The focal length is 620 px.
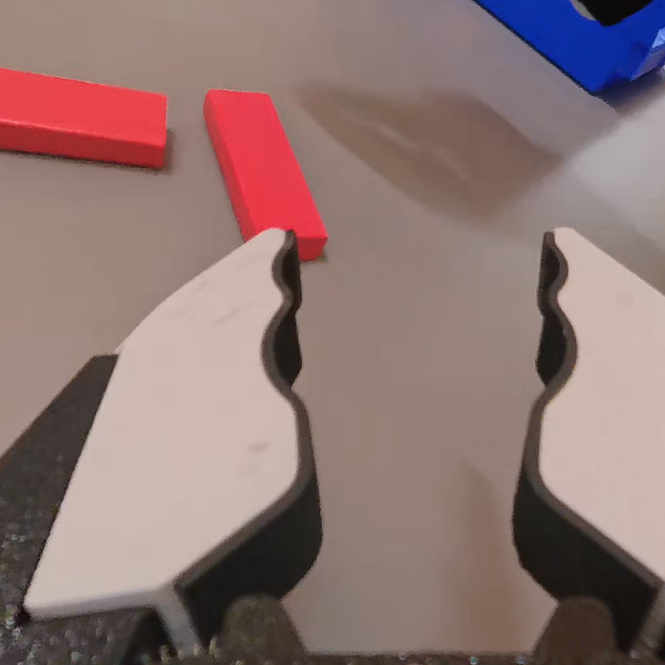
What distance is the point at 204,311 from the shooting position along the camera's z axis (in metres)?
0.103

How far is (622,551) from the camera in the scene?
0.063m

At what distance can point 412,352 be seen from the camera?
0.251 metres

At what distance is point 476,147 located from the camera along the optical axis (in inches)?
13.63

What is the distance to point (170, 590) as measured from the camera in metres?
0.066

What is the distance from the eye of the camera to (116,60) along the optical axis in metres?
0.300

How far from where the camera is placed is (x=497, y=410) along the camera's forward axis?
9.66 inches

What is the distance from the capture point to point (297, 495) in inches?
2.89
